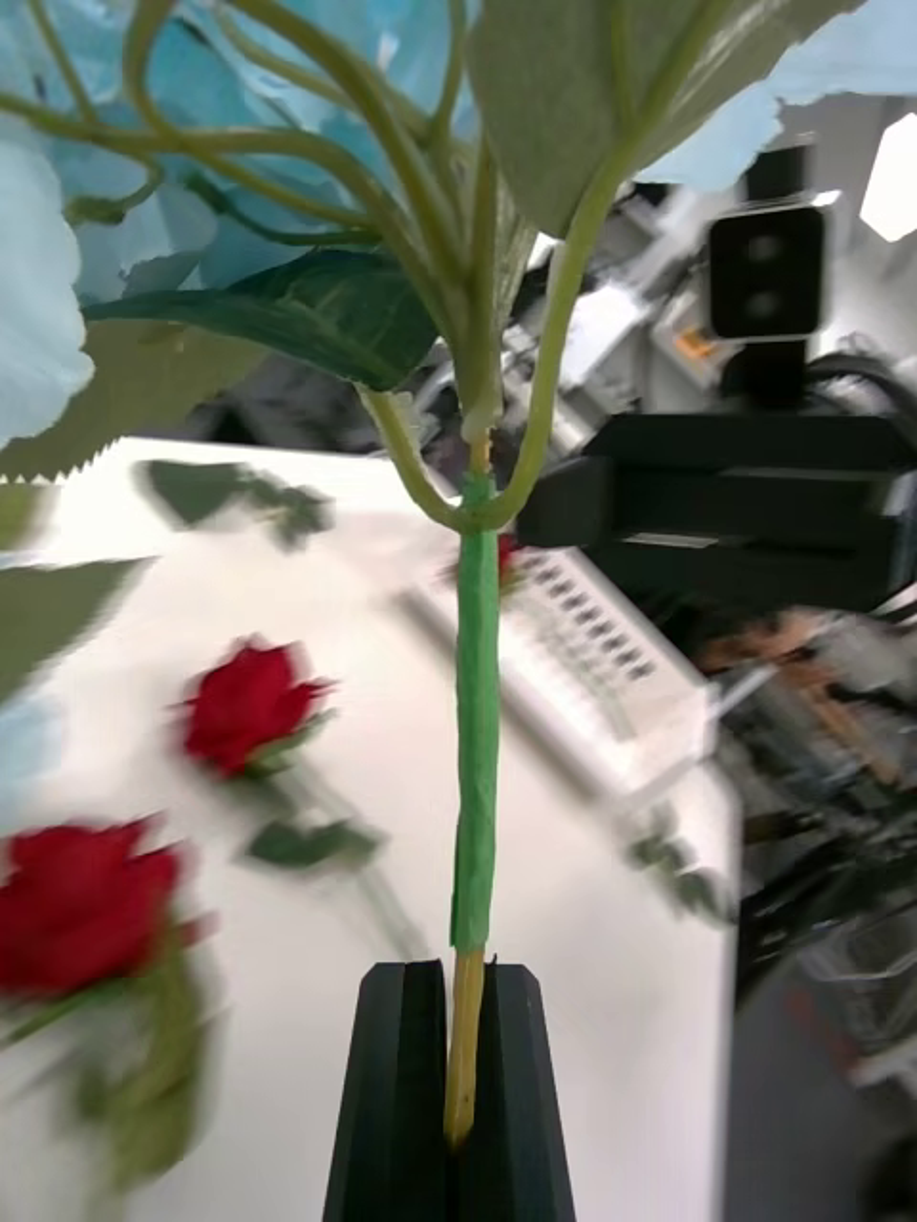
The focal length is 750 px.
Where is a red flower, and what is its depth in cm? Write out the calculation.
Position in the image: (71, 905)
Edges: (89, 825), (89, 984)
Size in pixels = 984 - 825 = 159 px
Actual size ≈ 5.9 cm
Distance from the camera = focal length * actual size / size in pixels = 750 * 5.9 / 159 = 27.8 cm
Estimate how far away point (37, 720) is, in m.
0.314
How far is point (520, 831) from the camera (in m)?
0.641
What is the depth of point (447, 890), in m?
0.521
